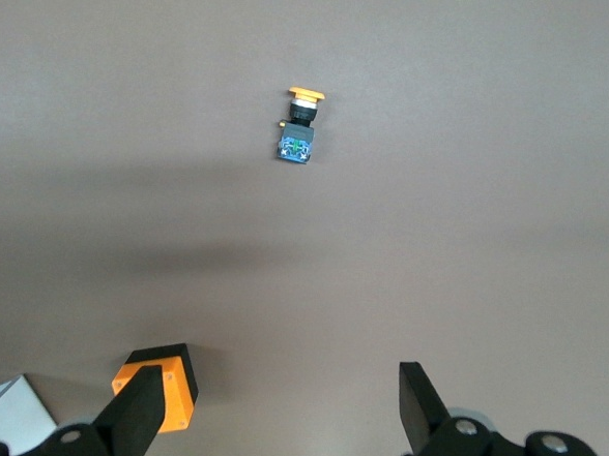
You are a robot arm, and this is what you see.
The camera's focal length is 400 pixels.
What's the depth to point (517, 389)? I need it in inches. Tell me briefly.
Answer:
Point (517, 389) is at a depth of 21.6 in.
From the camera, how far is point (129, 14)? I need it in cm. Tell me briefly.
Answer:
In this image, the depth of point (129, 14) is roughly 41.5 cm.
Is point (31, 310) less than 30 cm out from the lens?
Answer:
No.
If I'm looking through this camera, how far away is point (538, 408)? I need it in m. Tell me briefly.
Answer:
Point (538, 408) is at a depth of 0.559 m.
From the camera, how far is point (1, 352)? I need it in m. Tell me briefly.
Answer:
The camera sees point (1, 352) at a depth of 0.506 m.
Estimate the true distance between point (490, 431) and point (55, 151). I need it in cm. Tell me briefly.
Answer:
Measured point to point, point (490, 431) and point (55, 151) are 49.5 cm apart.
